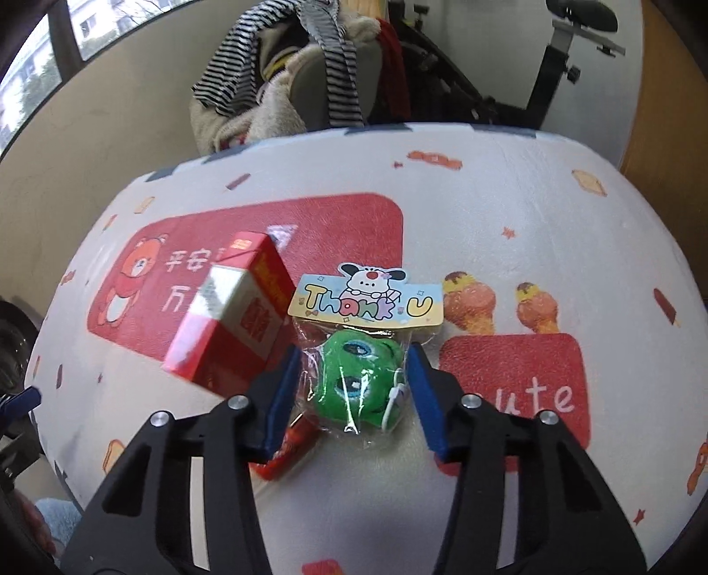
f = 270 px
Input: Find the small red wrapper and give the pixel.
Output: (288,456)
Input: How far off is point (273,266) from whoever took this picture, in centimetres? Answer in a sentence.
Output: It's about 15.2 cm away.
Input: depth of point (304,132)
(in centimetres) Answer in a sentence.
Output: It's roughly 49.2 cm from the lens.
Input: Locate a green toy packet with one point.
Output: (361,381)
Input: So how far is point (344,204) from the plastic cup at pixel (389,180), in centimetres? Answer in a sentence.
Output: I can't find the plastic cup in this picture.
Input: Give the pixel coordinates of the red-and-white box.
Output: (230,310)
